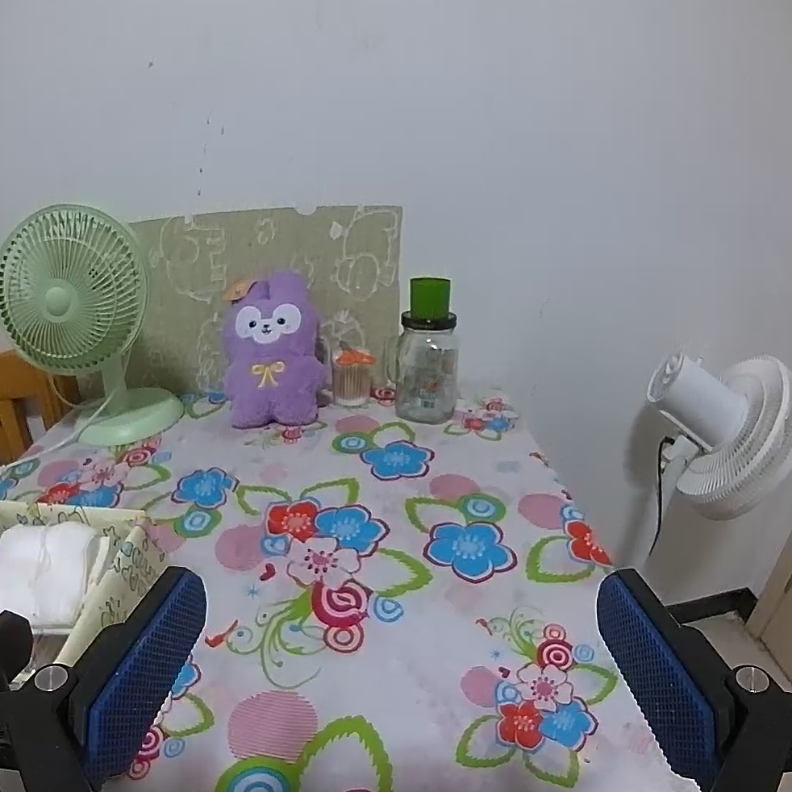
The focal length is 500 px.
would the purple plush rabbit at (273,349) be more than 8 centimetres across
Yes.

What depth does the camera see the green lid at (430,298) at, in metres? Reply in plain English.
In camera coordinates, the green lid at (430,298) has a depth of 0.605 metres.

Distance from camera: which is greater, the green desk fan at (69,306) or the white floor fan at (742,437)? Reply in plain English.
Checking the green desk fan at (69,306) against the white floor fan at (742,437), the farther from the camera turns out to be the white floor fan.

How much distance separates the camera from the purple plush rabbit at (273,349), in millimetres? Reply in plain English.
The purple plush rabbit at (273,349) is at a depth of 633 millimetres.

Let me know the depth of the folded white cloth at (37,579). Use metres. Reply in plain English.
The camera sees the folded white cloth at (37,579) at a depth of 0.221 metres.

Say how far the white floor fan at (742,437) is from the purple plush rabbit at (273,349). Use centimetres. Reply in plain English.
The distance of the white floor fan at (742,437) from the purple plush rabbit at (273,349) is about 70.0 centimetres.

